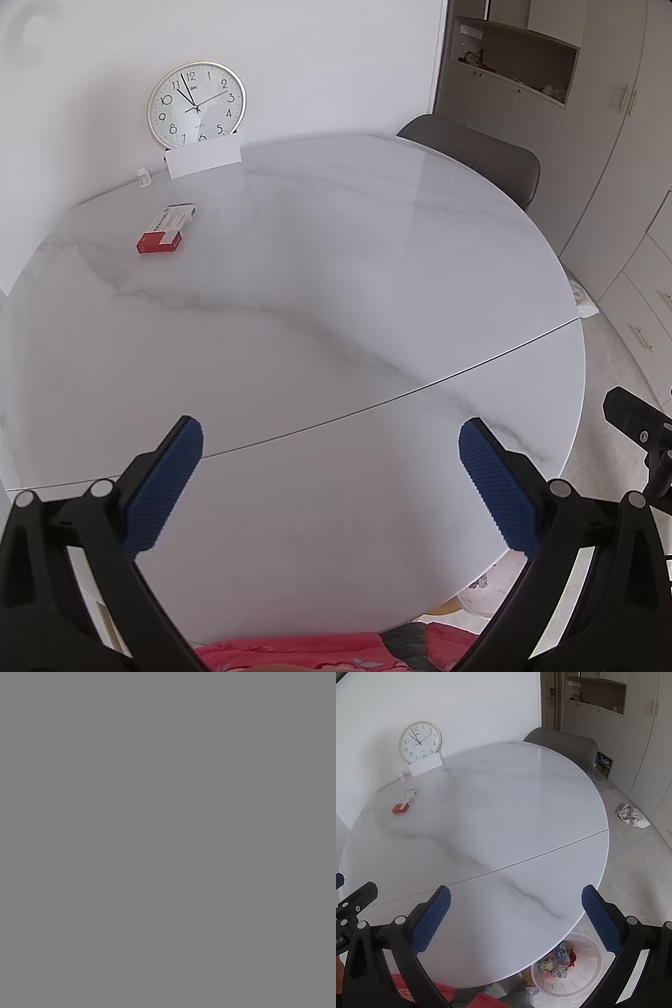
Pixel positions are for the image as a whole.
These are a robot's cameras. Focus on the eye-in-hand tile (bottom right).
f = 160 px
> Next, the distance between the table @ [516, 817] and the trash @ [556, 960]. Measure in cm.
60.3
> Can you estimate how far point [509, 810] is from point [478, 795] (cm)?
14.4
> Is the trash @ [556, 960] in excess of 100 cm from the lens? Yes or no?
No.
> Work out how far point [581, 913] is from point [441, 877]. Measure in cm.
34.2
> Let me know the depth of point [560, 950]. Measure in cm.
53.0
> Estimate the distance from the camera to point [509, 810]. Measure in cm.
48.6
